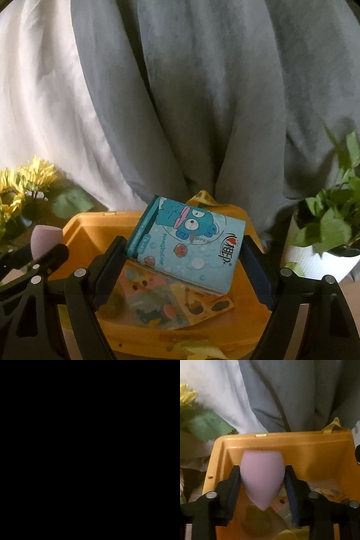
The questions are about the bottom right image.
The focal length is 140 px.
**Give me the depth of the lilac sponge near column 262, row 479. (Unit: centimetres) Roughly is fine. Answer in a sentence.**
The lilac sponge near column 262, row 479 lies at roughly 10 cm from the camera.

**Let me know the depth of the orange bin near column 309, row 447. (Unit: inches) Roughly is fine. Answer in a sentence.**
The distance between the lens and the orange bin near column 309, row 447 is 10 in.

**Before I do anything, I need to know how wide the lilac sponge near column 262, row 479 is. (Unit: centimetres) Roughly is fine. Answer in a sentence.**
The breadth of the lilac sponge near column 262, row 479 is about 3 cm.

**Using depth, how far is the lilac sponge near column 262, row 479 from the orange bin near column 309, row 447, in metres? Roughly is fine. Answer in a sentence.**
Going straight from the lilac sponge near column 262, row 479 to the orange bin near column 309, row 447 covers 0.18 m.

